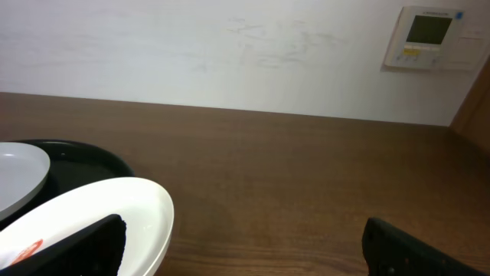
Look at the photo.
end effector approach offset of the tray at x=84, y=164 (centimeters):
26.1
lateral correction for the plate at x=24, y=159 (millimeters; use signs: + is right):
-338
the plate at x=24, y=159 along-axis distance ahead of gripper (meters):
0.256
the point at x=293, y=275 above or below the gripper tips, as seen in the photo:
below
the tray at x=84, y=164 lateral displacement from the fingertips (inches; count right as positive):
-9.9
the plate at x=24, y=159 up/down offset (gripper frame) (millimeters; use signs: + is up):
-118
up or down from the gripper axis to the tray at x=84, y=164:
down
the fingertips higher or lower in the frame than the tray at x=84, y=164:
lower
